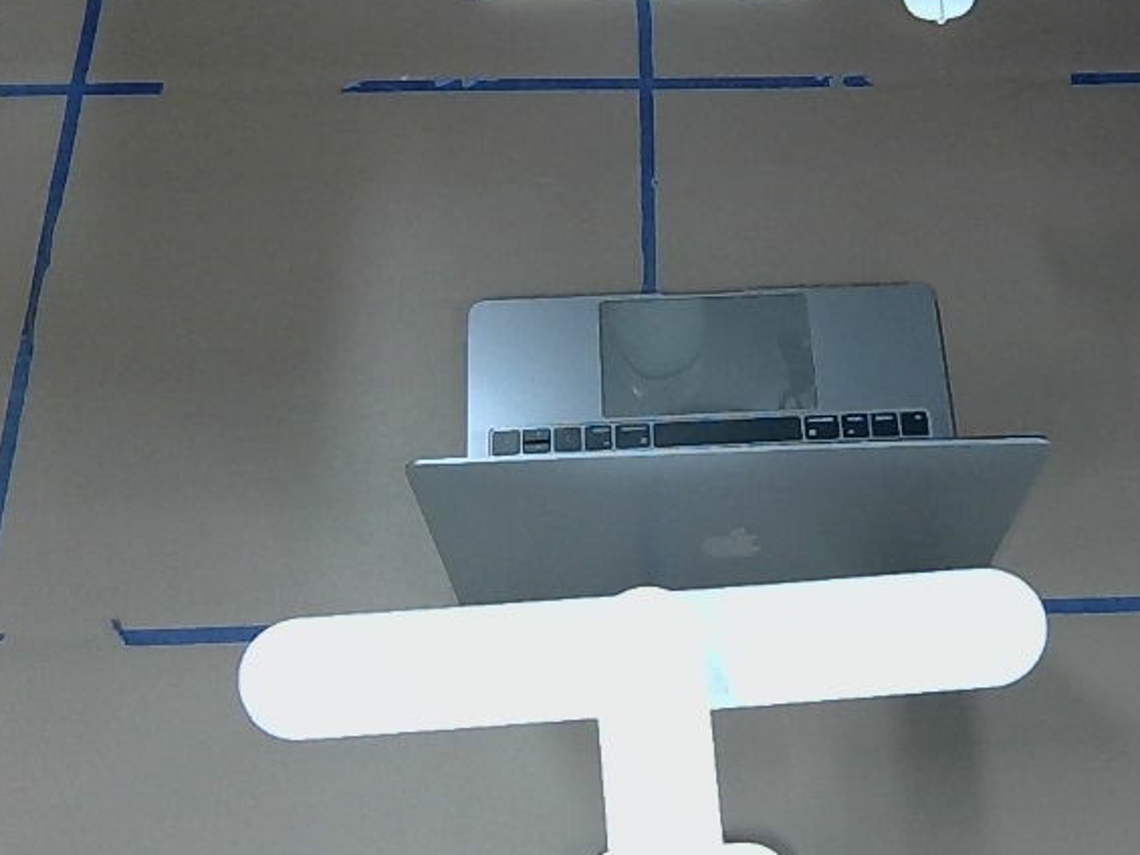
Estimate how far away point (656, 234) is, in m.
0.949
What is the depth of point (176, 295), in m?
0.911
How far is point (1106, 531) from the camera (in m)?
0.874
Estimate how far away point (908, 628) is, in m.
0.483
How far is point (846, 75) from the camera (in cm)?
100.9
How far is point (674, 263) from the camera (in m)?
0.936
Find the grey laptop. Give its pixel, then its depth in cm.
(644, 436), 87.3 cm
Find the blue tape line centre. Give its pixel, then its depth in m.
(648, 170), 0.965 m
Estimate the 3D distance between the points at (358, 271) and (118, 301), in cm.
15.5
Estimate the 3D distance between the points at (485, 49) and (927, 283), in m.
0.364
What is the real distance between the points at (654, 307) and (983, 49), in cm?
32.8
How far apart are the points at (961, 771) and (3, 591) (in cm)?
57.6
